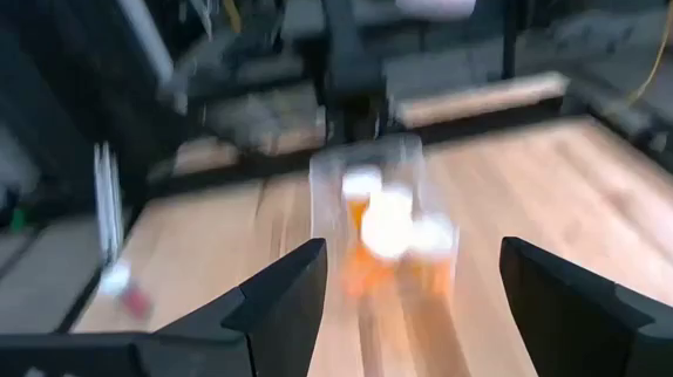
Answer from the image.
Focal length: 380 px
Operator: Teleop check — nudging the hand 50 cm forward, would it still be short of the white cap near [364, 177]? Yes or no?
Robot: no
Operator: Looking at the image, how far left or right of the fingertips is the white cap near [364, 177]? I need it in centimetres. Leave out the unit. Positive means right.
Robot: -3.4
